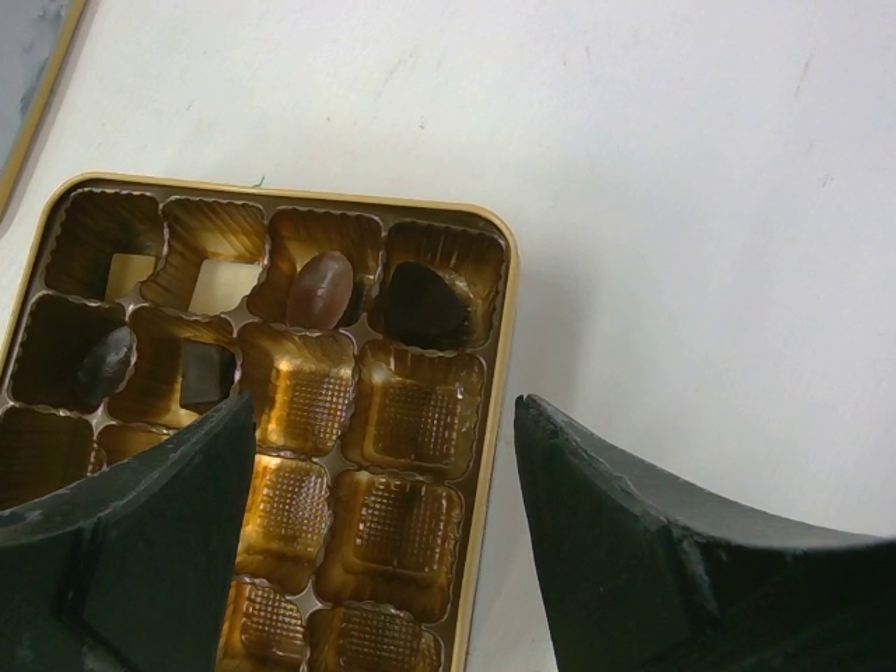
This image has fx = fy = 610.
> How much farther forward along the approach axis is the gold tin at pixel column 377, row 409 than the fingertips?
4.8 centimetres.
